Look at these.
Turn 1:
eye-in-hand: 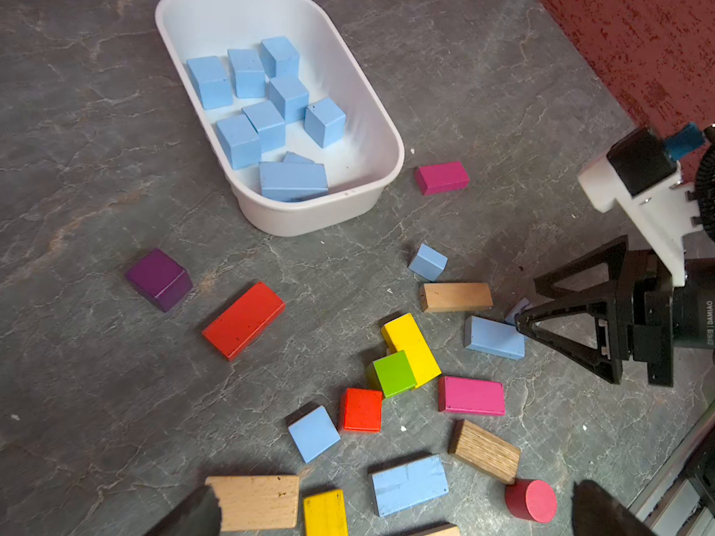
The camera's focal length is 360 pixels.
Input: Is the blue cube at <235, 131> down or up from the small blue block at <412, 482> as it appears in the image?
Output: up
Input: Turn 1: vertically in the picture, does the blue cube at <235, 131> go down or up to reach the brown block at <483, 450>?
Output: down
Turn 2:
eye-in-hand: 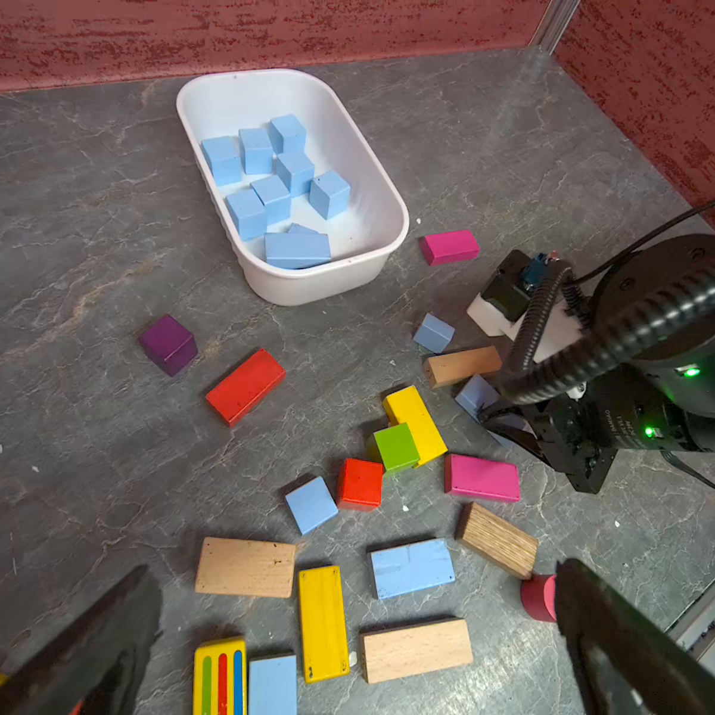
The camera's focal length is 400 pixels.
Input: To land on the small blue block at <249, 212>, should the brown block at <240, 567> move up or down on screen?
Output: up
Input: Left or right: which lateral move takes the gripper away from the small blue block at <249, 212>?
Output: right
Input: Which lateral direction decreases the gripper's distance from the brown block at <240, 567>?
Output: left
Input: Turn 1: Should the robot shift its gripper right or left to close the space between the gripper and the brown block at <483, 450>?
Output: right
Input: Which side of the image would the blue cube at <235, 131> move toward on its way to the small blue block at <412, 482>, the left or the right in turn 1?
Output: right
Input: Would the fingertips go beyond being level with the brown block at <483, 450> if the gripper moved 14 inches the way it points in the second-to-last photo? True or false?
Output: True.
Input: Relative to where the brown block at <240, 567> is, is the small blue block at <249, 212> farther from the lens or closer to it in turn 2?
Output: farther
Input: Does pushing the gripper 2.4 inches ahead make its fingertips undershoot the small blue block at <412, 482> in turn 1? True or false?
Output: True.
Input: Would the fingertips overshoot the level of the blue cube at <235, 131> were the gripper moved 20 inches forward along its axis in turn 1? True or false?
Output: True.
